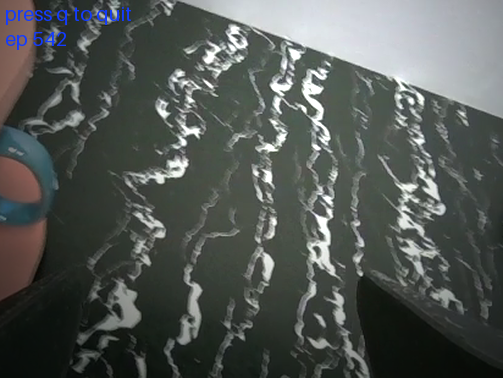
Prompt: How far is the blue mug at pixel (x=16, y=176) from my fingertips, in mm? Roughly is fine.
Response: From the fingertips, the distance to the blue mug at pixel (x=16, y=176) comes to 267 millimetres.

